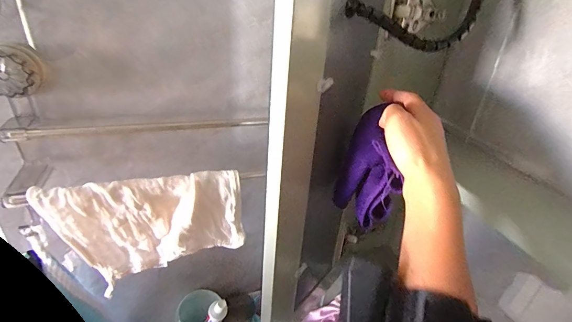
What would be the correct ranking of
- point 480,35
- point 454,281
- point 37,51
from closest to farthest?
point 454,281 → point 37,51 → point 480,35

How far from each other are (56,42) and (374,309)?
417 mm

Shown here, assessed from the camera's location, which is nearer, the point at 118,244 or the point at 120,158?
the point at 118,244

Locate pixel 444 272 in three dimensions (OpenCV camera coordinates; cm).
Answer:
(11.0, 7.8, 21.5)

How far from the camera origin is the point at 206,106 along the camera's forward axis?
43.2 cm

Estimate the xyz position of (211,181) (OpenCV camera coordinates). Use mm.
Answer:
(-89, 25, 372)

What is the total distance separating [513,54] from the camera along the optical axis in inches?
14.54

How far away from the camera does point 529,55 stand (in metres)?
0.35

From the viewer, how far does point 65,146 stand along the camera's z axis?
397 millimetres

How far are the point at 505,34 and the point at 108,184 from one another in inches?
19.53

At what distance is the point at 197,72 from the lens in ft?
1.34

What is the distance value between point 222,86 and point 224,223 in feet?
0.60

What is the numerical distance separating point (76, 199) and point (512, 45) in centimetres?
52.3

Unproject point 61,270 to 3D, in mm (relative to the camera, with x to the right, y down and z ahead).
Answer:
(-281, 137, 388)

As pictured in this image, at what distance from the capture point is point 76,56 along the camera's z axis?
1.186 ft

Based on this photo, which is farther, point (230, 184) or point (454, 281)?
point (230, 184)

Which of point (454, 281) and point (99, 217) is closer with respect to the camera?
point (454, 281)

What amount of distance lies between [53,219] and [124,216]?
2.65 inches

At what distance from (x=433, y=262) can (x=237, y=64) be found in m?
0.33

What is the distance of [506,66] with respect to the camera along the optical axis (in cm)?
37.9

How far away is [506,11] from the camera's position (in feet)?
1.20

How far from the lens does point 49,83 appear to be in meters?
0.36

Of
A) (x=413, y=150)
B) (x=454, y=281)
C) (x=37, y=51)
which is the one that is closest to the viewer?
(x=454, y=281)
